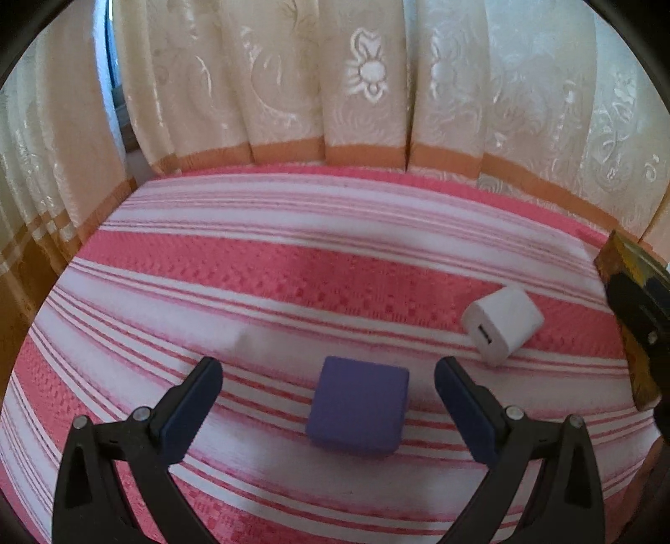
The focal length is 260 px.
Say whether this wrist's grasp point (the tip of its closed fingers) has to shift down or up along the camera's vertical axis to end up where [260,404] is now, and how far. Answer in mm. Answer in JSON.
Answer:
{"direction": "down", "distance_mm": 25}

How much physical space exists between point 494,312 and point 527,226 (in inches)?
6.95

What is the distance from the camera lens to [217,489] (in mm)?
84

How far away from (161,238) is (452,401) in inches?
10.25

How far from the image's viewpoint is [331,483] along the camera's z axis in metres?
0.090

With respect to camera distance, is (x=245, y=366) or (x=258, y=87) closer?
(x=245, y=366)

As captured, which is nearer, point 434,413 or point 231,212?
point 434,413

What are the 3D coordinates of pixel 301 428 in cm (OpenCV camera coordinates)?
(-1.2, 6.8, 10.8)

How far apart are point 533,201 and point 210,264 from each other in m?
0.381

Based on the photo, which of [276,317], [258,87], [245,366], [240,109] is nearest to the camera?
[245,366]

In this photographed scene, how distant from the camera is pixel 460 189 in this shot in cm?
25.0

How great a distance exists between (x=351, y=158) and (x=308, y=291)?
18.9 centimetres

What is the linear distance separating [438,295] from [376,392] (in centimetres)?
8.6

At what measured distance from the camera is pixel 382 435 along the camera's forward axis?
0.288 feet

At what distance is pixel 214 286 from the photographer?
0.166m

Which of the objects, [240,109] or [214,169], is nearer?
[240,109]

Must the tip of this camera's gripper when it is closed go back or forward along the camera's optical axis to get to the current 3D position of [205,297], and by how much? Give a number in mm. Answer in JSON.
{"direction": "forward", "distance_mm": 30}

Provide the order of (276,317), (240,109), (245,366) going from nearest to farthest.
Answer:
1. (245,366)
2. (276,317)
3. (240,109)

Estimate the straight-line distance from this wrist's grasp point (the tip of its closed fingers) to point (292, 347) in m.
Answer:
0.020

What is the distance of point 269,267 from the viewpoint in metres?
0.176

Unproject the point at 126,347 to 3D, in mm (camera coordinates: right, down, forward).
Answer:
(-139, 42, 133)

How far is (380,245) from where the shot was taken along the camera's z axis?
7.42 inches

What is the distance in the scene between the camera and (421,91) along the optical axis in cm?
18.4

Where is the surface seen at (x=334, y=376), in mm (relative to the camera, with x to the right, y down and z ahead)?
(3, 39, 107)

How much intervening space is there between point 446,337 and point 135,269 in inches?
9.78

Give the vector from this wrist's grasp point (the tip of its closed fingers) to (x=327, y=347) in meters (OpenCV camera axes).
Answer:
(0.000, -0.001, 0.005)

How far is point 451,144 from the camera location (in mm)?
223
